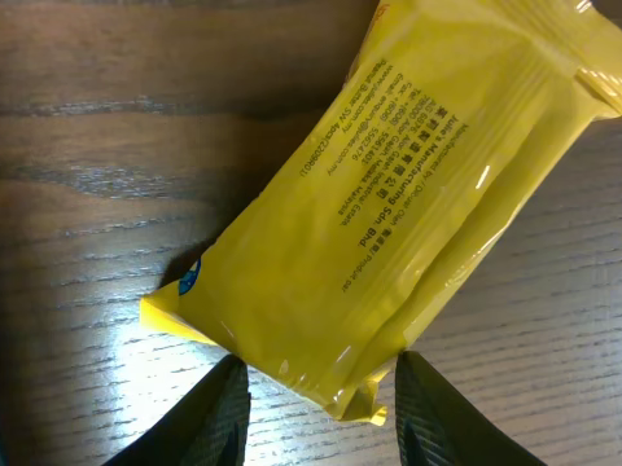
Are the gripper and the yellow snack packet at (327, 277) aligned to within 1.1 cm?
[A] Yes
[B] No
B
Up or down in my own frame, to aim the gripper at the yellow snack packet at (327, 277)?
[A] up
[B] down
A
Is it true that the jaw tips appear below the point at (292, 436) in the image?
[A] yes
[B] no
B
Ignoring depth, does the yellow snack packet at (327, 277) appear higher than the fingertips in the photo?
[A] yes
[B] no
A
